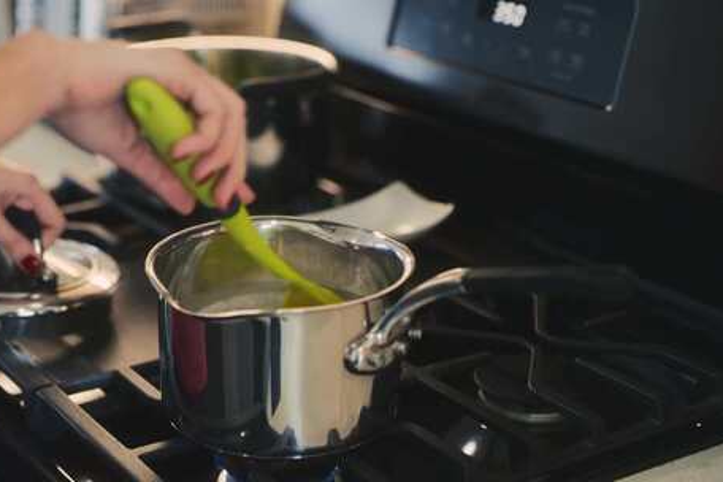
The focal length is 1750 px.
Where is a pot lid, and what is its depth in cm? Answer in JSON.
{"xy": [10, 283], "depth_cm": 141.8}
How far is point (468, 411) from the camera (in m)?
1.227
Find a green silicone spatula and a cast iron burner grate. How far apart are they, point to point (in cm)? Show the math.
Green silicone spatula: pixel (235, 219), depth ≈ 118.8 cm
Cast iron burner grate: pixel (577, 368), depth ≈ 129.3 cm
Gap across the image ≈ 27.7 cm
Depth gap = 129.3 - 118.8 = 10.5 cm
Straight-line distance = √(gap across the image² + depth gap²) = √(27.7² + 10.5²) = 29.6 cm
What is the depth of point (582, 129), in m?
1.458
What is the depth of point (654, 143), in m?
1.401
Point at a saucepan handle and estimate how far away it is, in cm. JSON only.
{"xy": [481, 284], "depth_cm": 113.2}
